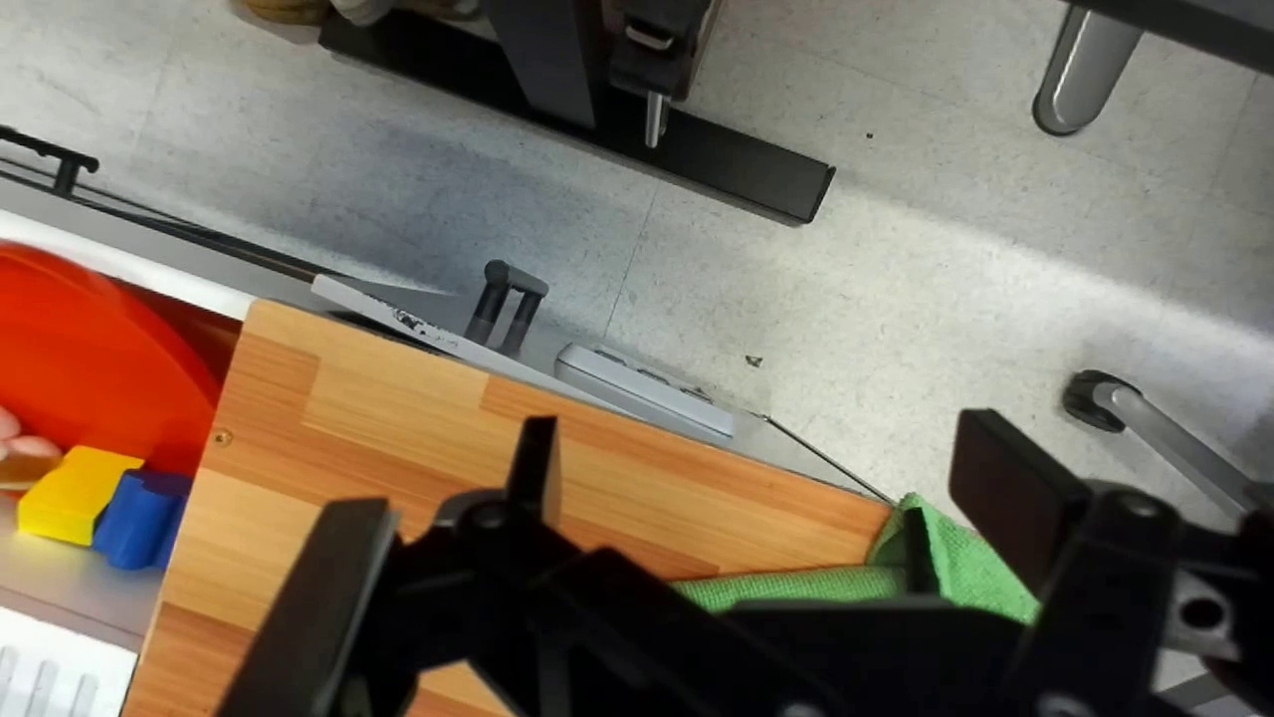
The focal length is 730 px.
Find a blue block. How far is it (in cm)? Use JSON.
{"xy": [139, 524], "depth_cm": 36.9}
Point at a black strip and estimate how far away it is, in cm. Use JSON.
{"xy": [723, 160], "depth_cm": 85.0}
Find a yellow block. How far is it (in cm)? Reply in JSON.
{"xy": [64, 504], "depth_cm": 37.7}
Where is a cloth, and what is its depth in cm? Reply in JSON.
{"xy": [975, 579], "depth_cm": 30.3}
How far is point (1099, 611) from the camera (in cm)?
8.8
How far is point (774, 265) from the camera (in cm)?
89.0
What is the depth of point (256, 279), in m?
0.38
